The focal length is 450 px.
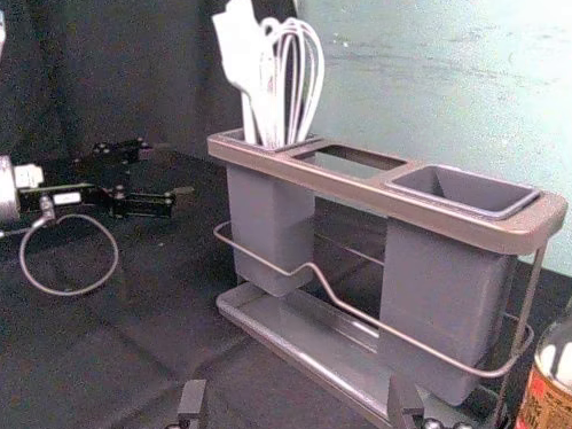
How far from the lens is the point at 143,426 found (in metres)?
0.297

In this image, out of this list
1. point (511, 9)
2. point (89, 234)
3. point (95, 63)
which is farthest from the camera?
point (95, 63)

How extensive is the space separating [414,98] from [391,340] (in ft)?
2.054

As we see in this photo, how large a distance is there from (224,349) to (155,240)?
0.195 m

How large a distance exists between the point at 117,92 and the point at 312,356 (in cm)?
64.5

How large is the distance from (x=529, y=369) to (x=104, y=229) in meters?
0.426

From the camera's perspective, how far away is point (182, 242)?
1.645ft

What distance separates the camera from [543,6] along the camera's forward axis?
2.101ft

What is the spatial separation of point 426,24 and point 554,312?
53.0cm

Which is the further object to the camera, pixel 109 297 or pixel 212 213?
pixel 212 213

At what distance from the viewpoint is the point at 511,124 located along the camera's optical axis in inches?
28.40

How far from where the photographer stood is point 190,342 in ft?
1.203

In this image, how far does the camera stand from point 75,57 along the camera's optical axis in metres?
0.735

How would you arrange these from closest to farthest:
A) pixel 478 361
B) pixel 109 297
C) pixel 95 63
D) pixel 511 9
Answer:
pixel 478 361 → pixel 109 297 → pixel 511 9 → pixel 95 63

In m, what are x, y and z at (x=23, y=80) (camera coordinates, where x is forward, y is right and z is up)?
(0.692, -0.412, 0.210)

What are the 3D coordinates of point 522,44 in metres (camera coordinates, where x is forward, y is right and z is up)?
(0.673, 0.343, 0.248)

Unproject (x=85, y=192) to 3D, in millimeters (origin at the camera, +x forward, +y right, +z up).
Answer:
(394, -179, 20)

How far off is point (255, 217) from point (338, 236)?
232 mm

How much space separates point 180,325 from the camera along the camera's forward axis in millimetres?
385

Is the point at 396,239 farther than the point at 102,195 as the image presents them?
No

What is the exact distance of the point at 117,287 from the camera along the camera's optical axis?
431 mm

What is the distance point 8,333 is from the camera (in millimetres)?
377

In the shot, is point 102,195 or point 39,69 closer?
point 102,195
